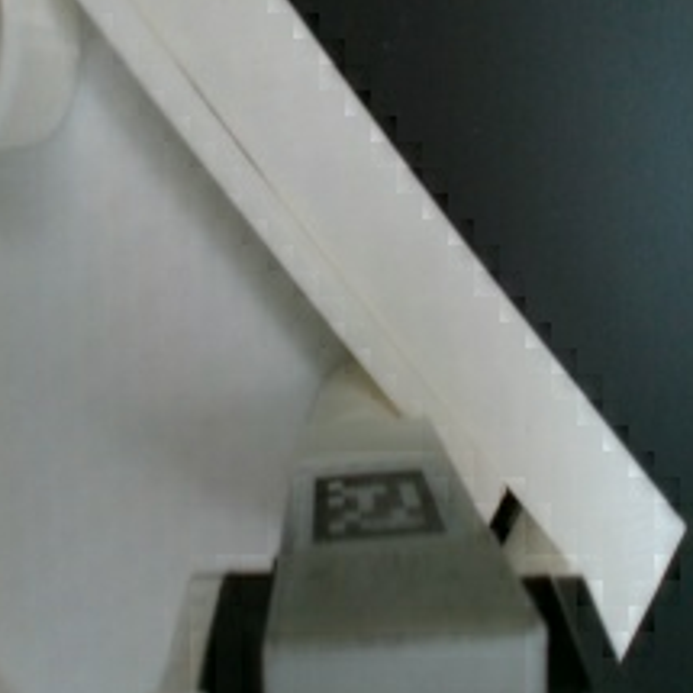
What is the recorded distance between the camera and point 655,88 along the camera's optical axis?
13.5 cm

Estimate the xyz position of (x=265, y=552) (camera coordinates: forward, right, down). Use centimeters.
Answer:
(15.2, -2.4, 3.5)

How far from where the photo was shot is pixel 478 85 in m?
0.14

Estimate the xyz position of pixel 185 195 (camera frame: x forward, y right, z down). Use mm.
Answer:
(144, -45, -24)

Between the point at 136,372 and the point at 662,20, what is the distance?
15.5cm

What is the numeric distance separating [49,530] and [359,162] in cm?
11.9

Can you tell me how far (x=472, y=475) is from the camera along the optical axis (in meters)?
0.12

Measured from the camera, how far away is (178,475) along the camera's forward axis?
0.15 meters

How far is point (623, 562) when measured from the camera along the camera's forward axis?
0.406ft

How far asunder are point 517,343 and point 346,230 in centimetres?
4.2

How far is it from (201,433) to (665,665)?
147mm

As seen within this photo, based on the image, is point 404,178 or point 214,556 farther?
point 214,556

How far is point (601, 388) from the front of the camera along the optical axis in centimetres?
14.7

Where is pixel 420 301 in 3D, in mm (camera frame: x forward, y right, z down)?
(117, 17, -6)

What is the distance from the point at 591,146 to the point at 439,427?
6.3 centimetres

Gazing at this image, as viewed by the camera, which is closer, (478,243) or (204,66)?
(204,66)

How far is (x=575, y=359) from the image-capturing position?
14.6 centimetres

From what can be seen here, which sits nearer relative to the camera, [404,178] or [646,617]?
[404,178]

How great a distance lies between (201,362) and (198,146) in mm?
46

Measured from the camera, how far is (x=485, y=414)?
0.12 meters

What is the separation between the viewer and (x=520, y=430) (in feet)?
0.40
